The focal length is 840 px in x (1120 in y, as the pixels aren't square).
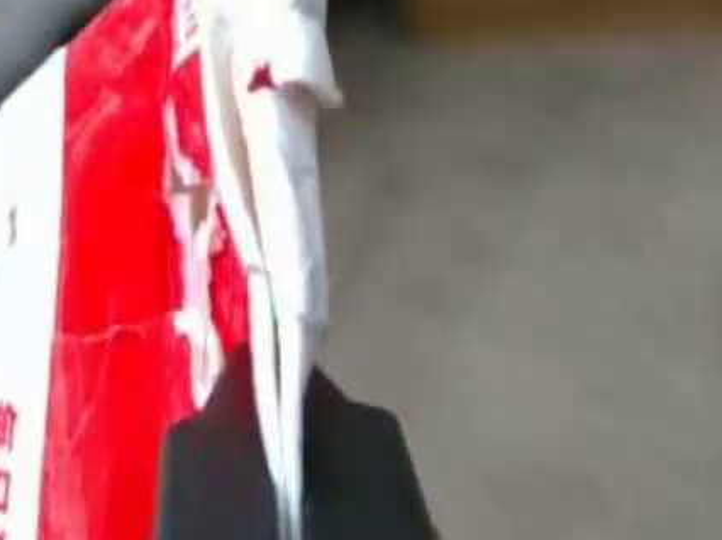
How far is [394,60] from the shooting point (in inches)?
44.75

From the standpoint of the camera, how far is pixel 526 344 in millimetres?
737

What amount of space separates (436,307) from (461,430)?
0.424ft

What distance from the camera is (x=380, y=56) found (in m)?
1.16

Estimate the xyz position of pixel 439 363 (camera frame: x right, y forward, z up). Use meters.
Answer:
(0.065, 0.754, -0.062)

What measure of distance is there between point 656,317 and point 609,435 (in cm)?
10.1

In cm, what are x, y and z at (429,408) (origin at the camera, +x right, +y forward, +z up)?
(5.4, 72.4, -8.8)

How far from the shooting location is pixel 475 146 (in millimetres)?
951

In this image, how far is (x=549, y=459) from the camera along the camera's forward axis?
0.65 metres

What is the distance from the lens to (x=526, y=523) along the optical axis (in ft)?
2.05

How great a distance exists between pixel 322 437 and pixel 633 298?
2.168ft

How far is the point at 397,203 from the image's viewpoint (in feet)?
3.04

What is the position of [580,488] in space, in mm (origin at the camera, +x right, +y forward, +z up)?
(152, 629, -118)

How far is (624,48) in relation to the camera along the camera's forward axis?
3.207 feet

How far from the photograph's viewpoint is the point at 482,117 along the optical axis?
984mm
